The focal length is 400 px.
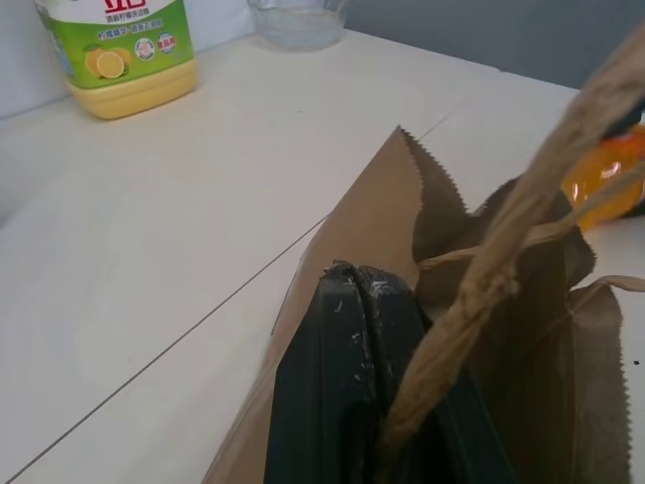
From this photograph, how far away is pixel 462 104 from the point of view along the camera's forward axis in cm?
49.3

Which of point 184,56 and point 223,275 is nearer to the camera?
point 223,275

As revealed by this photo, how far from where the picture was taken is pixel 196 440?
0.684 ft

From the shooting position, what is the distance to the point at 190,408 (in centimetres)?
22.1

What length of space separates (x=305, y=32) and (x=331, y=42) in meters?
0.056

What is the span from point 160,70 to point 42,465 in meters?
0.411

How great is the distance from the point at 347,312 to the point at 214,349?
0.200 m

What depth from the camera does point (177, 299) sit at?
0.898ft

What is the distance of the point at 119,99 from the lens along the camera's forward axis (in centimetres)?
44.5

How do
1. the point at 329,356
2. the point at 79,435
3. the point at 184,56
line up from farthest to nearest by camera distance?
1. the point at 184,56
2. the point at 79,435
3. the point at 329,356

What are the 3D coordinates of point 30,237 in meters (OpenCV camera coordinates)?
(-0.239, -0.006, 0.317)

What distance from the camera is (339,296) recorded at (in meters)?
0.073

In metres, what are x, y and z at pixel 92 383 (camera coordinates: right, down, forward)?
(-0.136, 0.082, 0.229)

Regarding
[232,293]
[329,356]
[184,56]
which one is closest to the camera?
[329,356]

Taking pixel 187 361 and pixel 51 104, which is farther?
pixel 51 104

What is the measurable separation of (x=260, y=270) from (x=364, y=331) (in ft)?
0.768

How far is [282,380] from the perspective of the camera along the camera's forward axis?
65mm

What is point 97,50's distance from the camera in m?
0.403

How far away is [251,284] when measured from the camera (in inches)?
11.19

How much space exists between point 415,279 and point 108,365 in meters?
0.221

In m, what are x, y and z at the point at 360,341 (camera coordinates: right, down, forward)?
(0.006, 0.016, 0.064)

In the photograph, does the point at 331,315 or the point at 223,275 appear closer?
the point at 331,315

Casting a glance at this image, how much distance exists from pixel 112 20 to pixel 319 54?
31.2cm
